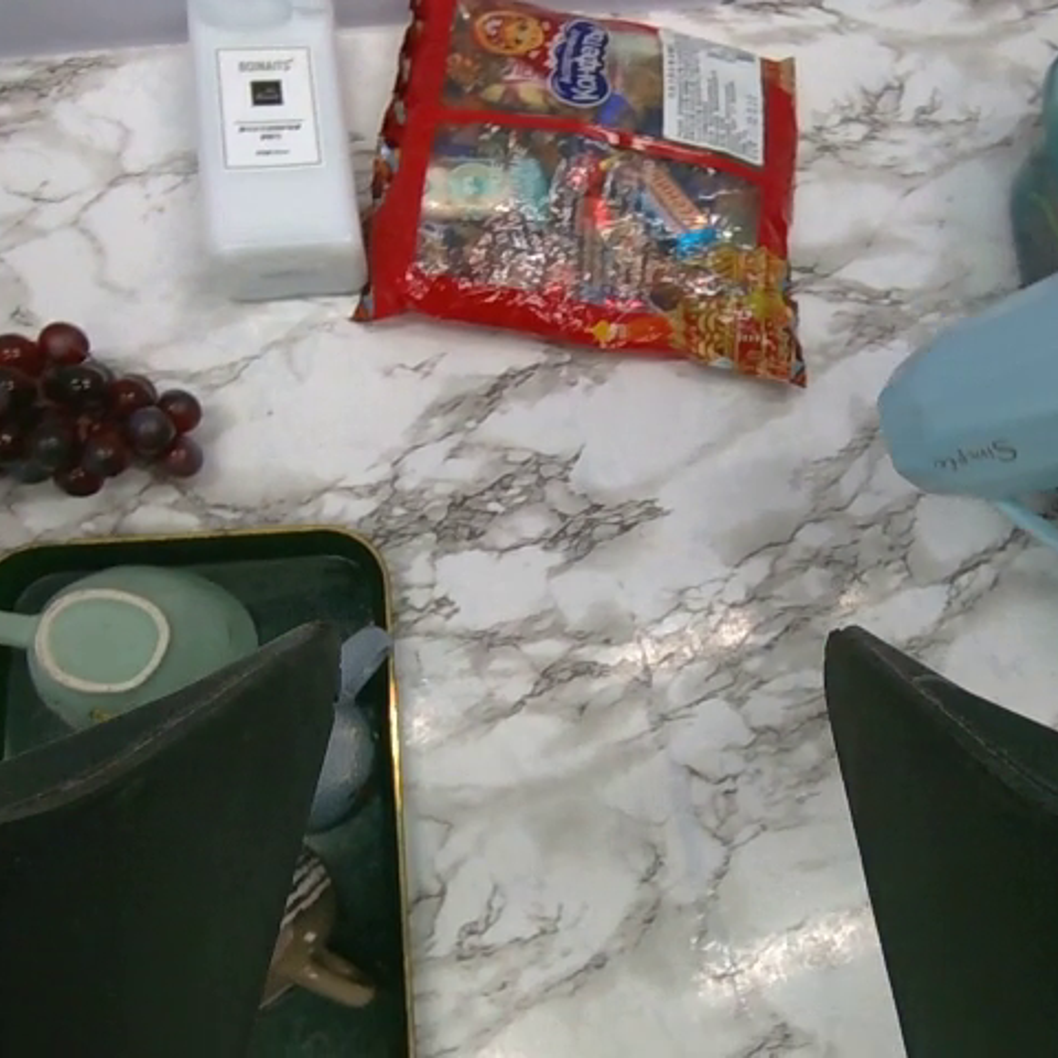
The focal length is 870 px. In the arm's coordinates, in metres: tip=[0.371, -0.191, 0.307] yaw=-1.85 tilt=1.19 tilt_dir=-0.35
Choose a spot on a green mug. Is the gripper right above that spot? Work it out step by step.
Green mug: at (133, 633)
Going straight down, the gripper lands at: (501, 754)
Error right in the picture ≈ -0.152 m
Error up in the picture ≈ 0.041 m
Picture right, in the arm's axes = (cos(yaw), sin(yaw)) = (cos(-1.85), sin(-1.85)) = (-0.276, -0.961)
Picture up, in the arm's axes = (-sin(yaw), cos(yaw)) = (0.961, -0.276)
Move = error right * picture right + error up * picture up = -0.152 * (-0.276, -0.961) + 0.041 * (0.961, -0.276) = (0.081, 0.135) m
Target = tip + move = (0.371, -0.191) + (0.081, 0.135) = (0.452, -0.056) m
Length of the move = sqrt(0.081^2 + 0.135^2) = 0.157 m
Lined up (within 0.02 m)? 0.157 >= 0.02, so no
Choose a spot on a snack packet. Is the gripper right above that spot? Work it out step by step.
Snack packet: at (583, 175)
Going straight down, the gripper lands at: (501, 754)
Error right in the picture ≈ 0.029 m
Error up in the picture ≈ 0.298 m
Picture right, in the arm's axes = (cos(yaw), sin(yaw)) = (cos(-1.85), sin(-1.85)) = (-0.276, -0.961)
Picture up, in the arm's axes = (-sin(yaw), cos(yaw)) = (0.961, -0.276)
Move = error right * picture right + error up * picture up = 0.029 * (-0.276, -0.961) + 0.298 * (0.961, -0.276) = (0.278, -0.110) m
Target = tip + move = (0.371, -0.191) + (0.278, -0.110) = (0.649, -0.301) m
Length of the move = sqrt(0.278^2 + (-0.110)^2) = 0.299 m
Lined up (within 0.02 m)? 0.299 >= 0.02, so no
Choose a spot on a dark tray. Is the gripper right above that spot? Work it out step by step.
Dark tray: at (294, 578)
Going straight down, the gripper lands at: (501, 754)
Error right in the picture ≈ -0.104 m
Error up in the picture ≈ 0.081 m
Picture right, in the arm's axes = (cos(yaw), sin(yaw)) = (cos(-1.85), sin(-1.85)) = (-0.276, -0.961)
Picture up, in the arm's axes = (-sin(yaw), cos(yaw)) = (0.961, -0.276)
Move = error right * picture right + error up * picture up = -0.104 * (-0.276, -0.961) + 0.081 * (0.961, -0.276) = (0.107, 0.078) m
Target = tip + move = (0.371, -0.191) + (0.107, 0.078) = (0.478, -0.113) m
Length of the move = sqrt(0.107^2 + 0.078^2) = 0.132 m
Lined up (within 0.02 m)? 0.132 >= 0.02, so no
